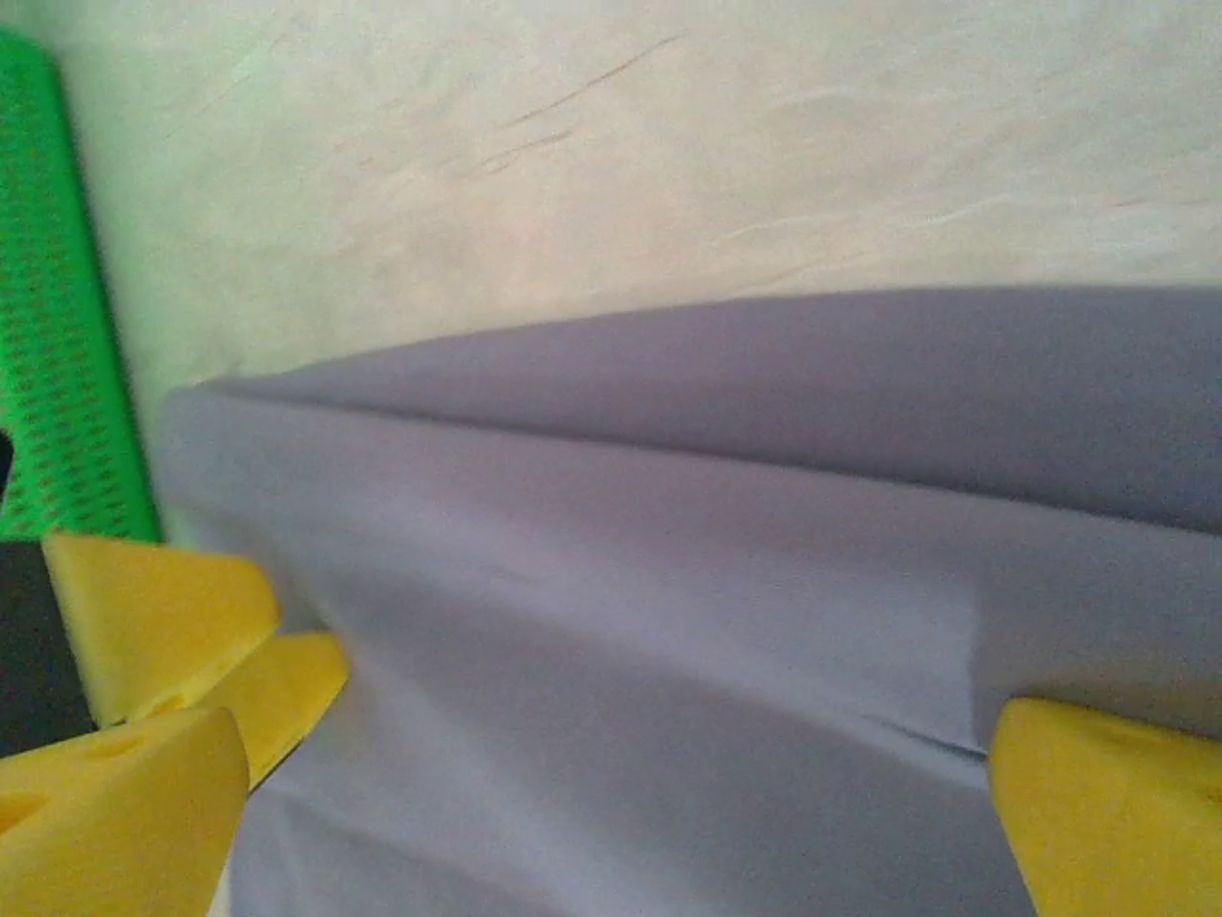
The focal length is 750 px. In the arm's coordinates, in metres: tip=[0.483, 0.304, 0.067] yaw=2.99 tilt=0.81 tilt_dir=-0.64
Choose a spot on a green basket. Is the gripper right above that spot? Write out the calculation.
Green basket: at (58, 325)
Going straight down, the gripper lands at: (794, 647)
Error right in the image ≈ -0.361 m
Error up in the image ≈ 0.074 m
Image right, in the arm's axes = (cos(yaw), sin(yaw)) = (cos(2.99), sin(2.99)) = (-0.989, 0.151)
Image up, in the arm's axes = (-sin(yaw), cos(yaw)) = (-0.151, -0.989)
Move = error right * image right + error up * image up = -0.361 * (-0.989, 0.151) + 0.074 * (-0.151, -0.989) = (0.346, -0.128) m
Goal = tip + move = (0.483, 0.304) + (0.346, -0.128) = (0.829, 0.176) m
Length of the move = sqrt(0.346^2 + (-0.128)^2) = 0.369 m
Lined up (within 0.02 m)? 0.369 >= 0.02, so no
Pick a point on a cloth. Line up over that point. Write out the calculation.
Cloth: at (726, 631)
Going straight down, the gripper lands at: (794, 647)
Error right in the image ≈ -0.014 m
Error up in the image ≈ 0.000 m
Image right, in the arm's axes = (cos(yaw), sin(yaw)) = (cos(2.99), sin(2.99)) = (-0.989, 0.151)
Image up, in the arm's axes = (-sin(yaw), cos(yaw)) = (-0.151, -0.989)
Move = error right * image right + error up * image up = -0.014 * (-0.989, 0.151) + 0.000 * (-0.151, -0.989) = (0.014, -0.002) m
Goal = tip + move = (0.483, 0.304) + (0.014, -0.002) = (0.497, 0.302) m
Length of the move = sqrt(0.014^2 + (-0.002)^2) = 0.014 m
Lined up before the move (within 0.02 m)? 0.014 < 0.02, so yes
